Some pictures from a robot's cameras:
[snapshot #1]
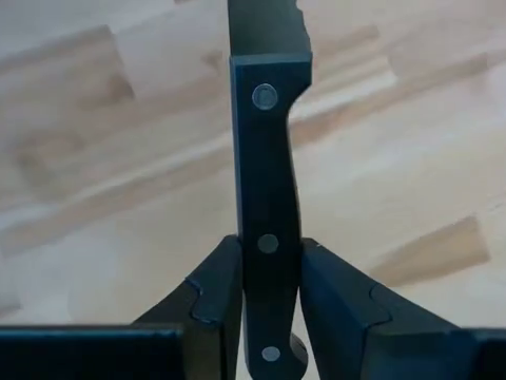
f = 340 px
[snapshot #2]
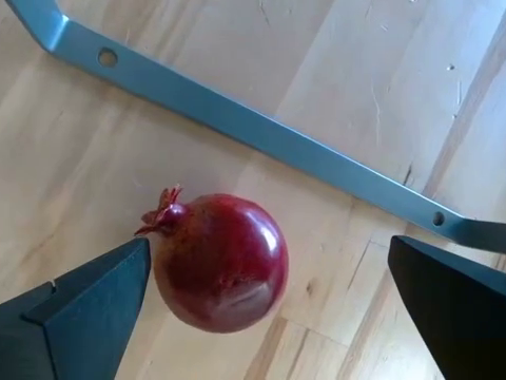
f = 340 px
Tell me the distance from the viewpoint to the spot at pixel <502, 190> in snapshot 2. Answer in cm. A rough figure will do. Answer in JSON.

{"result_cm": 19}

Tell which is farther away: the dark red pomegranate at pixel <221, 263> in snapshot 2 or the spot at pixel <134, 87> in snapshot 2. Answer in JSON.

{"result": "spot at pixel <134, 87> in snapshot 2"}

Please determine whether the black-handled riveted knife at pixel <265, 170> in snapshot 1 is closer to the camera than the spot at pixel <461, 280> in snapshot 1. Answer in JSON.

{"result": true}

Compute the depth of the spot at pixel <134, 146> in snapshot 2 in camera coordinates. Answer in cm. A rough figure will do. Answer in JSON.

{"result_cm": 13}

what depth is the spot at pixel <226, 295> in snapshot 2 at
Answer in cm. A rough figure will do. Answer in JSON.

{"result_cm": 10}

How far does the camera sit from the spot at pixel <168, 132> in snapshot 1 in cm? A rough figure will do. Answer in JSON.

{"result_cm": 20}

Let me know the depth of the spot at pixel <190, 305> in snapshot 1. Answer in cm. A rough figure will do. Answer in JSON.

{"result_cm": 6}

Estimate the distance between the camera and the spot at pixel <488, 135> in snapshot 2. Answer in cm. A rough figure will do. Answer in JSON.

{"result_cm": 19}

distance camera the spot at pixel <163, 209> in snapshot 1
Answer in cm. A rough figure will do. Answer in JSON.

{"result_cm": 20}

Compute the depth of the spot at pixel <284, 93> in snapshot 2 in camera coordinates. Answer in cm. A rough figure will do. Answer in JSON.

{"result_cm": 15}

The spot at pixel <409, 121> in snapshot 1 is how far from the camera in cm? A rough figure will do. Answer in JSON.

{"result_cm": 22}

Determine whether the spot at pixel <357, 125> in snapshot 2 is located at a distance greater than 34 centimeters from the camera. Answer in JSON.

{"result": false}

